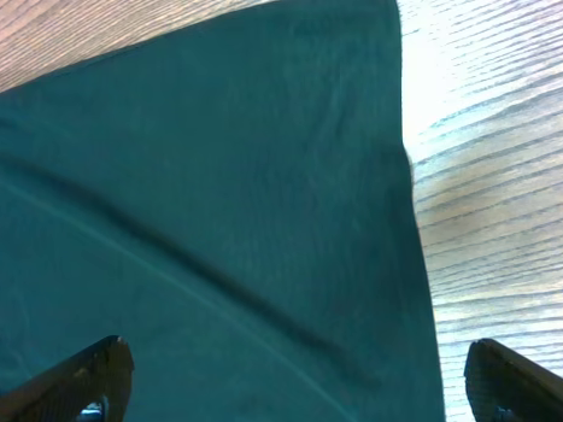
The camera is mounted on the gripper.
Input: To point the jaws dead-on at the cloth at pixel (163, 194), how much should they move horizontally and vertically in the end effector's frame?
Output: Left: 4.3 in, down: 1.7 in
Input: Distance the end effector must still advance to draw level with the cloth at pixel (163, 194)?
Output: 8.6 in
